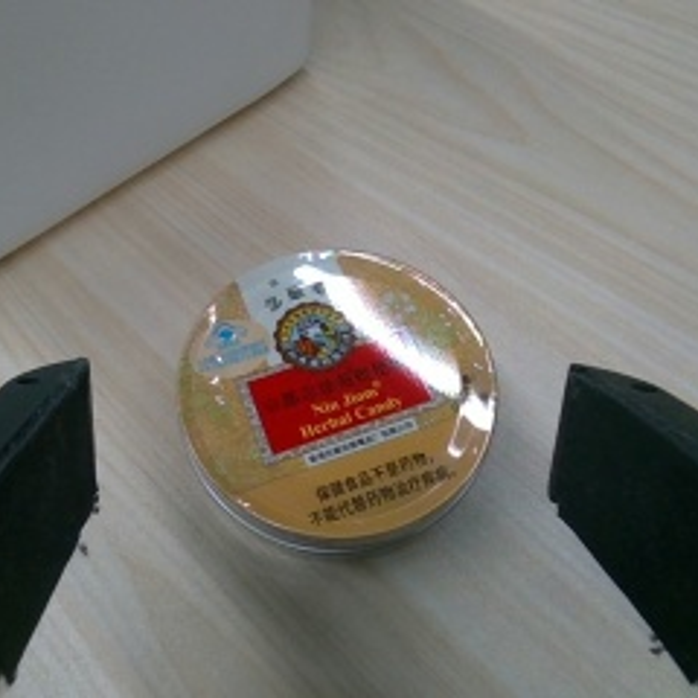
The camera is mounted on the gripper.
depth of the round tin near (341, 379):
13.9cm.
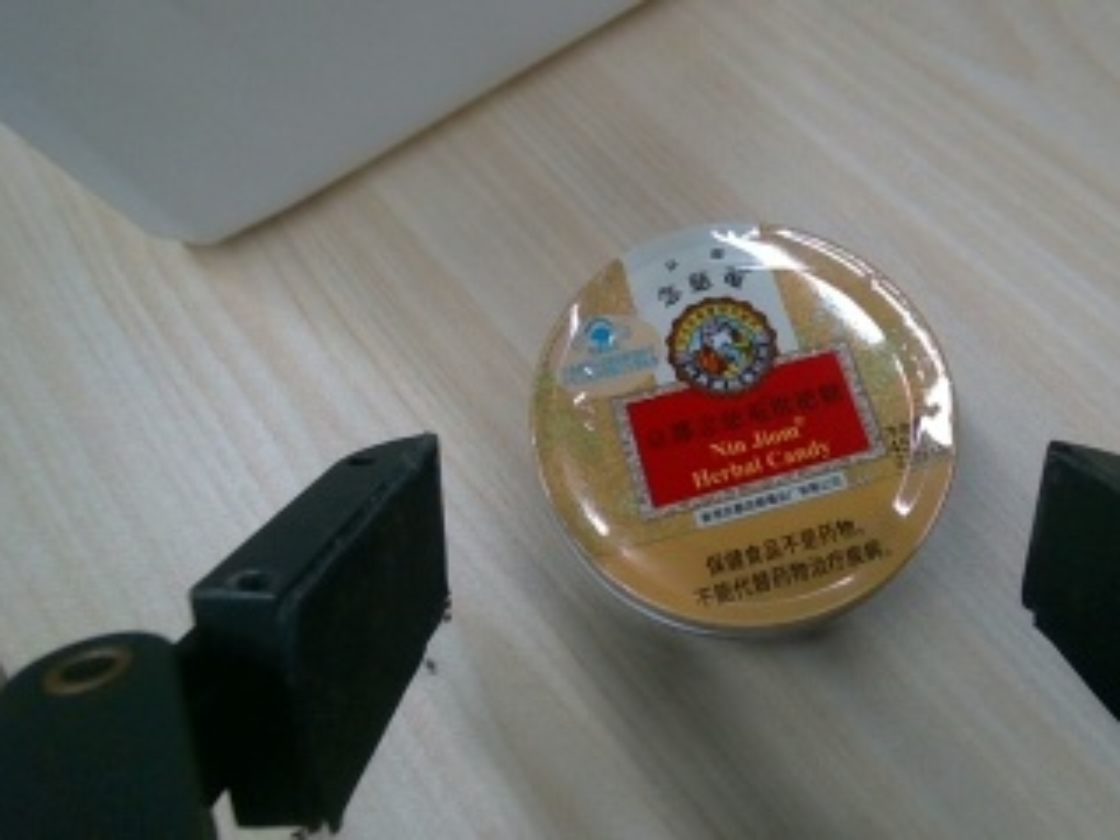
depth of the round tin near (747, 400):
12.6cm.
